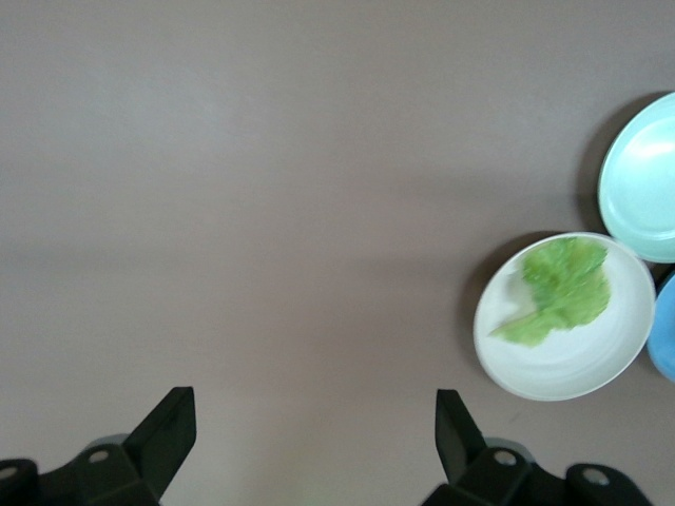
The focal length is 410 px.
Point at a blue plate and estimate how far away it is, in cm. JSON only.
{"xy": [636, 190], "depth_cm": 48.7}
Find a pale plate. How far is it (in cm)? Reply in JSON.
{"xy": [580, 358], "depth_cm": 54.2}
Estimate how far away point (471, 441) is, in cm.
11.5
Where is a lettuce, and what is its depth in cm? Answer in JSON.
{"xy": [563, 274], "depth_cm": 49.9}
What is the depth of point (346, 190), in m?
0.49
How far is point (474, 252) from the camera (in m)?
0.51
